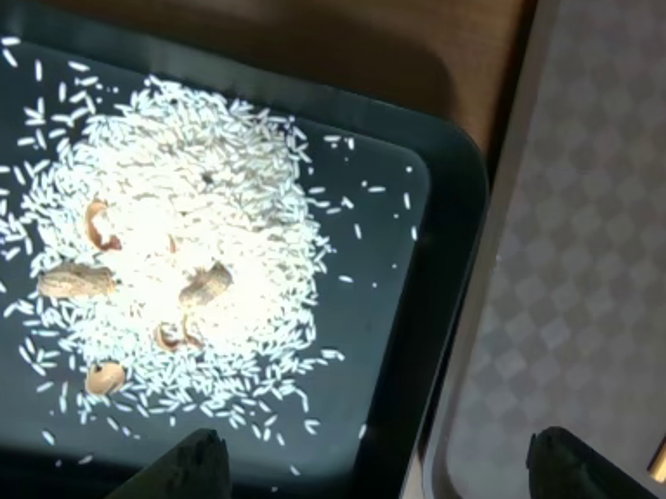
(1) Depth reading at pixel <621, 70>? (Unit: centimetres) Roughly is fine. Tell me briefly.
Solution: Approximately 23 centimeters.
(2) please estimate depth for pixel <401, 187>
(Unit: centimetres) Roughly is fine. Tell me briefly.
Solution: 23 centimeters from the camera.
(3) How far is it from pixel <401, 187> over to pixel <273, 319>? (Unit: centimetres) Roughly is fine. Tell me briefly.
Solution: 8 centimeters
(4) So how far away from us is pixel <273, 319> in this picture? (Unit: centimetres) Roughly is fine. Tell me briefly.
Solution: Maybe 23 centimeters.
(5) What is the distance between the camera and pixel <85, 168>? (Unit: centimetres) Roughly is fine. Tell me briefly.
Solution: 22 centimeters from the camera.
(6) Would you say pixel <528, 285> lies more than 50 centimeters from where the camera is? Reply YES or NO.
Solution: NO
